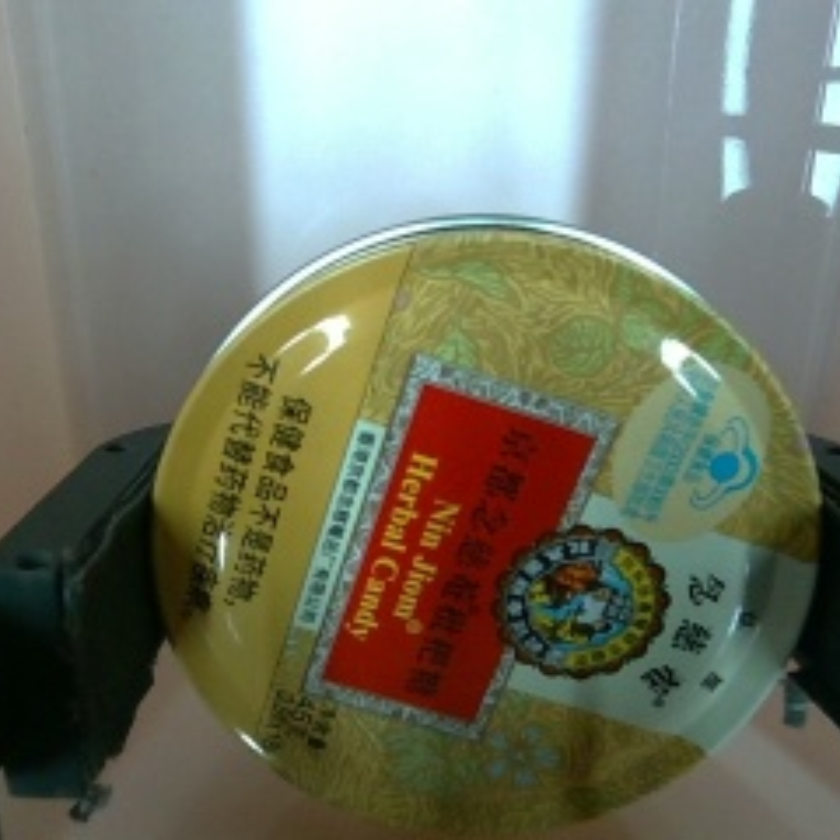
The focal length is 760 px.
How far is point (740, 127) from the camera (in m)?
0.129
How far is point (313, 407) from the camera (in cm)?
6.7
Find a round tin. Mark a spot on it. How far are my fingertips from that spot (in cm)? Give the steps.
Where the fingertips would meet: at (454, 463), depth ~ 11.2 cm
Round tin: at (484, 491), depth ~ 6.8 cm
Ahead = object depth - fingertip depth = 6.8 - 11.2 = -4.4 cm
Right of the fingertips ~ -0.1 cm
Down from the fingertips ~ 0.0 cm
Total distance = sqrt(ahead**2 + right**2 + down**2) = sqrt((-4.4)**2 + (-0.1)**2 + 0.0**2) = 4.4 cm
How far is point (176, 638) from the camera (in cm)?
7.5
